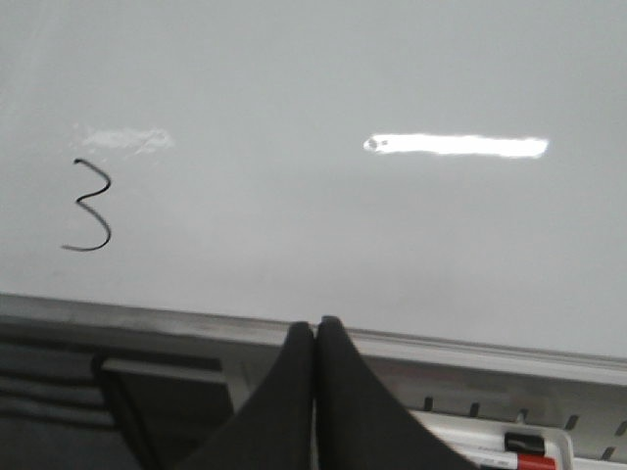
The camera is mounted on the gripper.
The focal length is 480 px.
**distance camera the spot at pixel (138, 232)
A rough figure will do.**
37 centimeters

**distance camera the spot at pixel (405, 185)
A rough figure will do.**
33 centimeters

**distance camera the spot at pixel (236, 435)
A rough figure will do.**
7 centimeters

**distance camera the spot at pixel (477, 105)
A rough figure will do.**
31 centimeters

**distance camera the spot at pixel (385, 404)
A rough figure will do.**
8 centimeters

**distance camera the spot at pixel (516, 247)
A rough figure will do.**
32 centimeters

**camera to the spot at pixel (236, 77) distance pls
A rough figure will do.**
34 centimeters

